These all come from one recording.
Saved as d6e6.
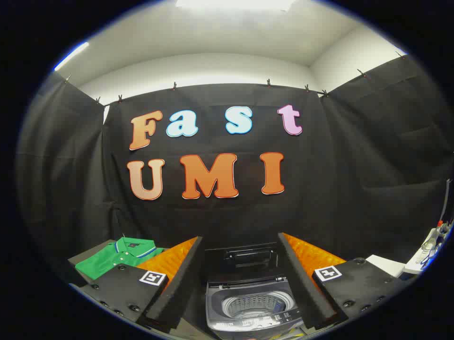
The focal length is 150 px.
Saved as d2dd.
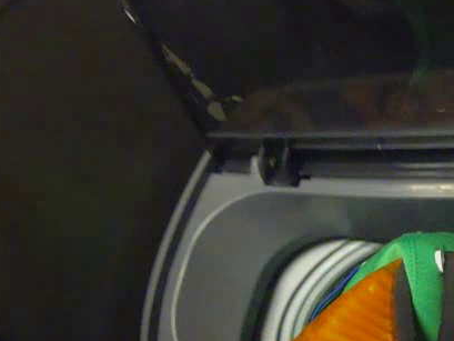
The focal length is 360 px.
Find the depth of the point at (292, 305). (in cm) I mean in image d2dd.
27.3 cm

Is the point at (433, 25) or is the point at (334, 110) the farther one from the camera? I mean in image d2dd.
the point at (334, 110)

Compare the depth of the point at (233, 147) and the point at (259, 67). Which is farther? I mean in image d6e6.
the point at (259, 67)

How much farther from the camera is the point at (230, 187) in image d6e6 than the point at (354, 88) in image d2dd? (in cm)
81.0 cm

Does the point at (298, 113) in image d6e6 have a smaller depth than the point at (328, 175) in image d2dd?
no

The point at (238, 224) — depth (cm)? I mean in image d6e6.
99.3 cm

